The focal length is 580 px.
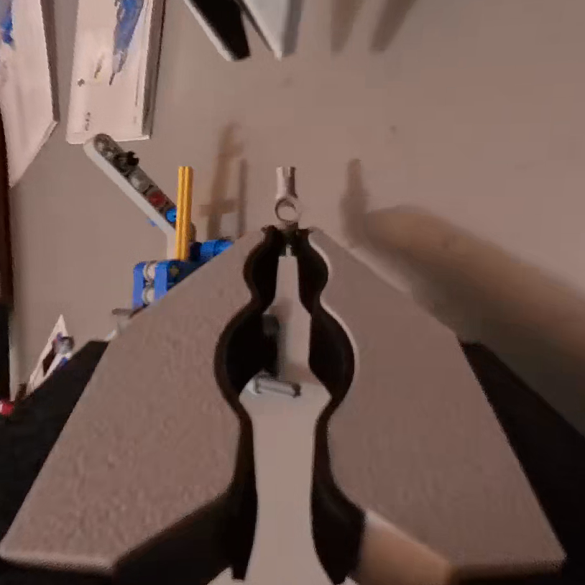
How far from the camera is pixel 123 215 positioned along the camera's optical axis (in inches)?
10.90

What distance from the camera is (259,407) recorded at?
18.9cm

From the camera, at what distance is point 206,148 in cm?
22.2

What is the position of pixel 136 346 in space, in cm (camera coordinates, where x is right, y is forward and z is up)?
(-2.6, 9.5, -0.9)

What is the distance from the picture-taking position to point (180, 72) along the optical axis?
24.1 cm

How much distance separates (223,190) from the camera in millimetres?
212

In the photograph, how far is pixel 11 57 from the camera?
0.415 m

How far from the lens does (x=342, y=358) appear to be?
0.097 m

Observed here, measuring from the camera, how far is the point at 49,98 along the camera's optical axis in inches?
14.33

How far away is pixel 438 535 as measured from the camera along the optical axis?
0.220 feet

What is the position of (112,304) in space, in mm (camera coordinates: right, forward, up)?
(-90, 284, -6)
